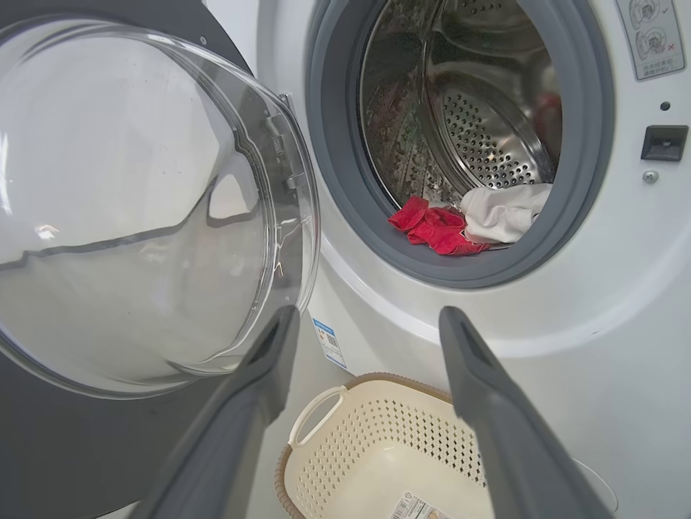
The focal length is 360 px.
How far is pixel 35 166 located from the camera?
0.617ft

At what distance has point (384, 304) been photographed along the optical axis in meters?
0.481

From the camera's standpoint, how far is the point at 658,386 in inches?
9.75

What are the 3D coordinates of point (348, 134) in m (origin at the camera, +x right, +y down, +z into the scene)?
(0.004, -0.160, 0.447)

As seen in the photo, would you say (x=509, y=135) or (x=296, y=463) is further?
(x=509, y=135)

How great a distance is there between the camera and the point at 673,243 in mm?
212

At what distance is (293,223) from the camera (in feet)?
1.047

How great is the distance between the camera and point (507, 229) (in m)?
0.383

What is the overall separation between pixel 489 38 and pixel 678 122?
40.4 cm

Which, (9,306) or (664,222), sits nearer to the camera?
(9,306)

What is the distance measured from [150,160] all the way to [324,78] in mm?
235

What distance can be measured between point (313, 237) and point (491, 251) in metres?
0.204

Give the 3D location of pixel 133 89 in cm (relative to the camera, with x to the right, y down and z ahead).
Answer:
(-13.1, -10.5, 21.7)

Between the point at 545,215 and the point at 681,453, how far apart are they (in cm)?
21.8

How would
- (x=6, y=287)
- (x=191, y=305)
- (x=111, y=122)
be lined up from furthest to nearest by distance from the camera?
(x=191, y=305) > (x=111, y=122) > (x=6, y=287)

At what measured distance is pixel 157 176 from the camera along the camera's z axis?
225mm

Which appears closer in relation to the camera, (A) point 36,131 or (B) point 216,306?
(A) point 36,131

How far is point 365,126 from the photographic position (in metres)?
0.464

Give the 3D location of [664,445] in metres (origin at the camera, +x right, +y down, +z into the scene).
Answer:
(0.258, 0.151, 0.265)

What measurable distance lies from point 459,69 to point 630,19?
16.32 inches

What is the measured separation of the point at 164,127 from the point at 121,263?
0.297 feet

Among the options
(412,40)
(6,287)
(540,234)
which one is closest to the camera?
(6,287)

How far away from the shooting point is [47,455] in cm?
20.5
